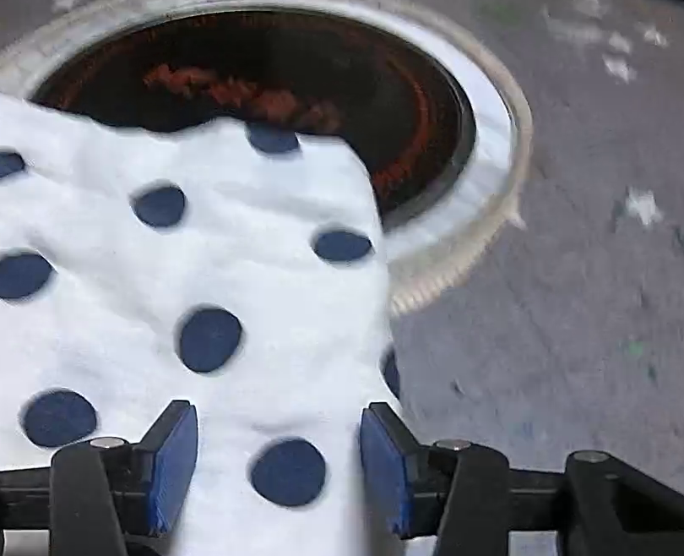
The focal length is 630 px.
Prompt: Camera distance of the surface at 58,226? Round it. Tell me briefly.
Response: Somewhere near 17 cm.

Prompt: does the camera sit more than 20 cm from the surface at 628,100
Response: yes

Prompt: Please report the distance between the lens and the surface at 339,406. Round it. Tell me briefly.
Response: I'd say 15 cm.

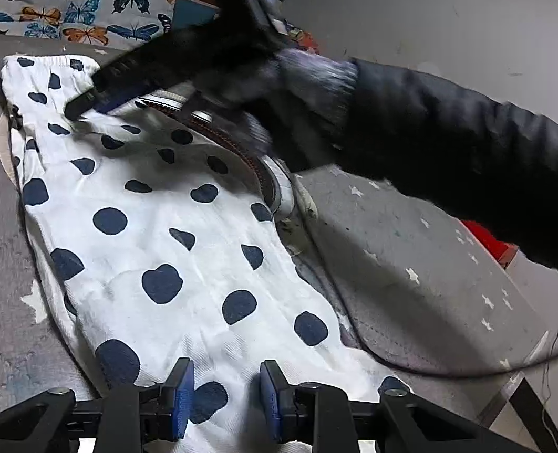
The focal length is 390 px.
Prompt: Camera distance of the surface at 139,25? Round it. Tell me briefly.
Response: Somewhere near 166 cm.

Prompt: does the camera sit more than 300 cm from the surface at 418,69
Response: no

Prompt: Please report the distance between the lens and the surface at 208,264. Round it. Tell me briefly.
Response: I'd say 22 cm.

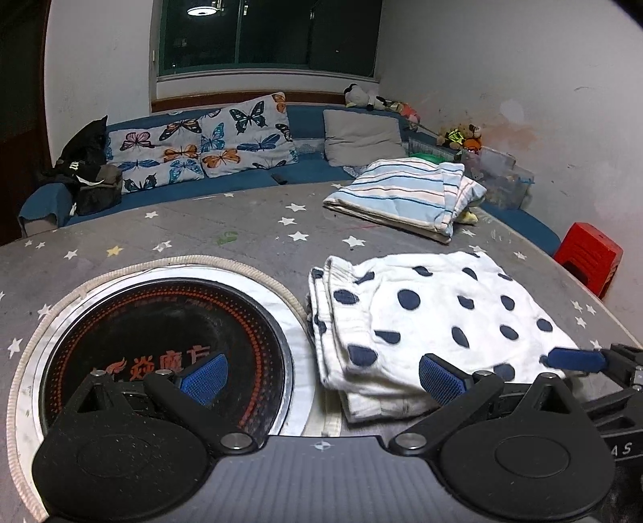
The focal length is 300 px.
Prompt: Camera distance of the surface at 540,87? Round it. Tell me briefly.
Response: Somewhere near 110 cm.

Prompt: does the camera sit more than 300 cm from the surface at 212,141
Response: no

Prompt: Please report the distance between the lens and the surface at 354,284. Round it. Tell me briefly.
Response: I'd say 24 cm.

